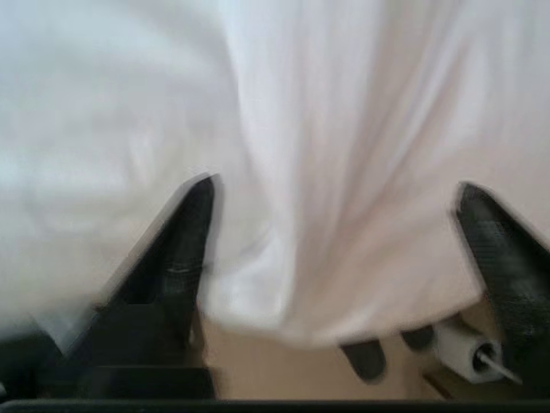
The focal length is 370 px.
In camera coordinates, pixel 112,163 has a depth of 0.247 m.
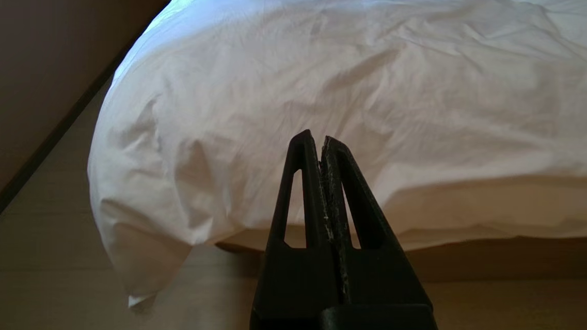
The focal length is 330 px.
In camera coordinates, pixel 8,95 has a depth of 1.117 m.
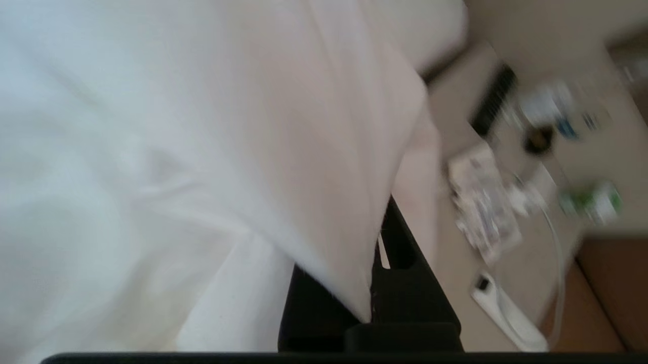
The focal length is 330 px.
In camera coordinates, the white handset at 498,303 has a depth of 0.545 m.
